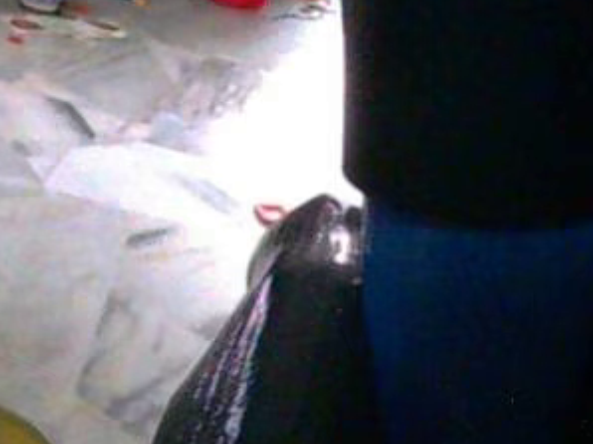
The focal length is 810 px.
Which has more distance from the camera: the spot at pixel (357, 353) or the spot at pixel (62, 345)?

spot at pixel (62, 345)

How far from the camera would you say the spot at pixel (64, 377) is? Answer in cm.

111.8

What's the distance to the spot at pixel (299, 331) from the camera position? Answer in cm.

6.5

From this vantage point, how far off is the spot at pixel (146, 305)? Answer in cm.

127.8

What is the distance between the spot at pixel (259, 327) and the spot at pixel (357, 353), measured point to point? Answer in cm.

0.8

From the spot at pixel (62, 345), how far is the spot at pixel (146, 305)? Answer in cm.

15.1

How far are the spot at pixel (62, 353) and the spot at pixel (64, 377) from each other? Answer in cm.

4.5

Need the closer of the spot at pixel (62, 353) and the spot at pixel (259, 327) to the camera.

spot at pixel (259, 327)

